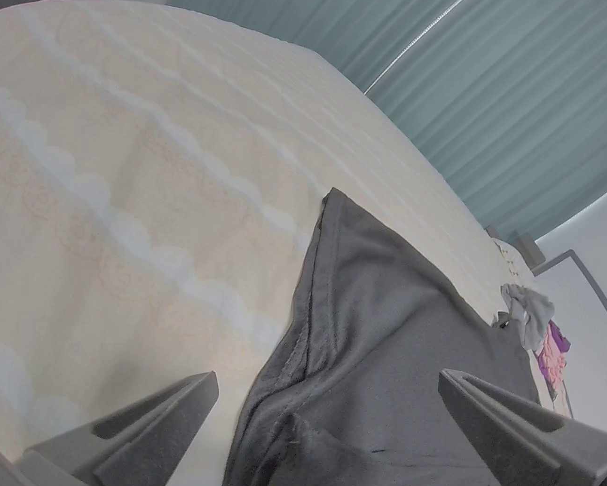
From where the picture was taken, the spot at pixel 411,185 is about 20.0 inches away.
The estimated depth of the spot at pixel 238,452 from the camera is 3.1 inches.
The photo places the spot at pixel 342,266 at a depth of 7.1 inches.
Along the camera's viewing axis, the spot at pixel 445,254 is 15.2 inches out.
